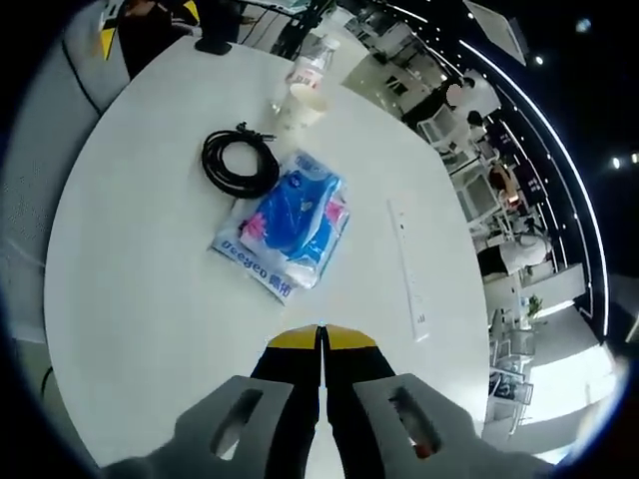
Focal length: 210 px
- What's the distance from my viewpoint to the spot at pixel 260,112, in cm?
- 32.0 centimeters
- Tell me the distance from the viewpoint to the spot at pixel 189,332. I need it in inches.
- 6.3 inches
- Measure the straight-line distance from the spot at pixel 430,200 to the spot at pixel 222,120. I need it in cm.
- 58.4 centimeters
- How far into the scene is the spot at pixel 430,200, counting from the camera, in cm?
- 58.0 centimeters
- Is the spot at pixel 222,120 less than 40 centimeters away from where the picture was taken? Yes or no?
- Yes
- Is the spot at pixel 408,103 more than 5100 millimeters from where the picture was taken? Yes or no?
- No
